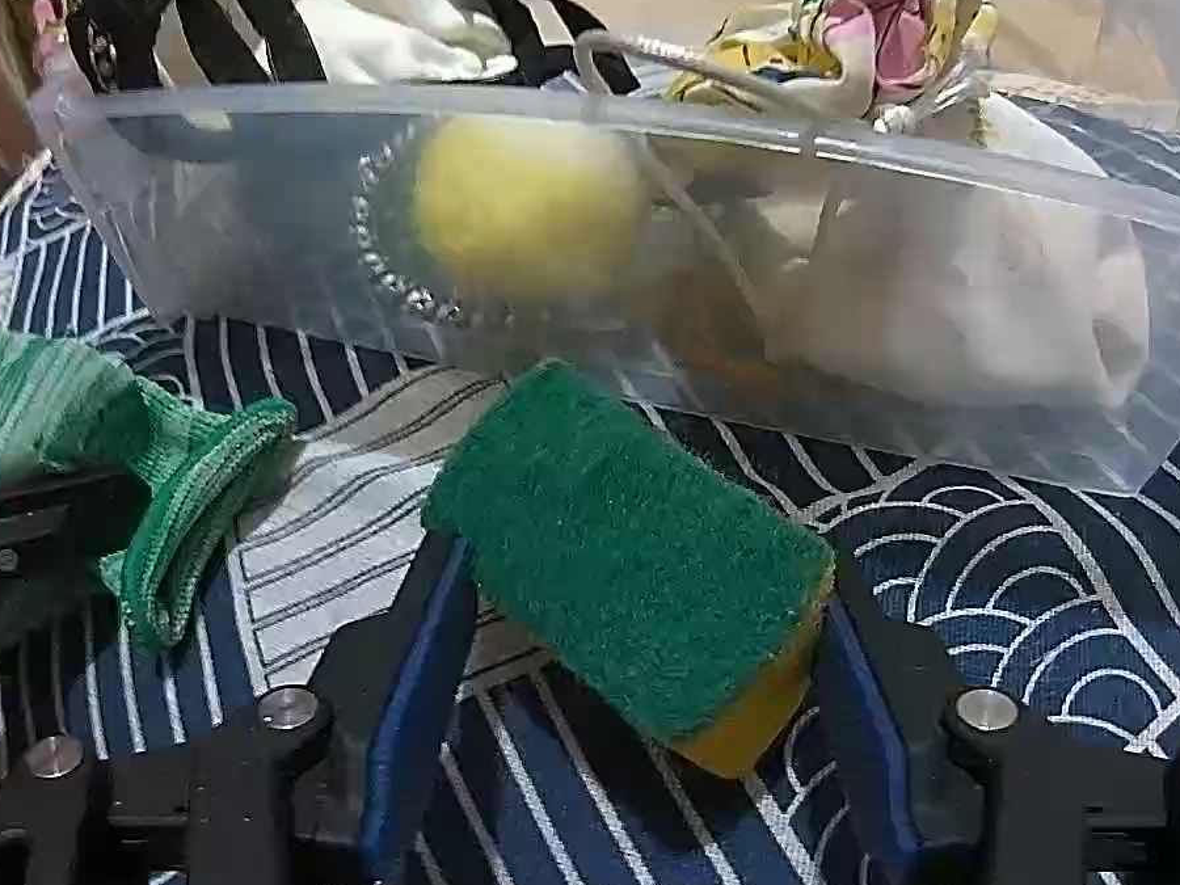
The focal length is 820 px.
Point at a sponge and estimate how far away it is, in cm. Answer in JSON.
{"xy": [662, 580], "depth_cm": 10.8}
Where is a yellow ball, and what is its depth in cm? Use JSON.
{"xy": [523, 207], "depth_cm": 13.6}
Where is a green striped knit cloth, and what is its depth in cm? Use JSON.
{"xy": [21, 403], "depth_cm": 13.6}
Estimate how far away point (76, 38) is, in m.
0.144
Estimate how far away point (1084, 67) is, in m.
0.222
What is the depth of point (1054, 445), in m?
0.138
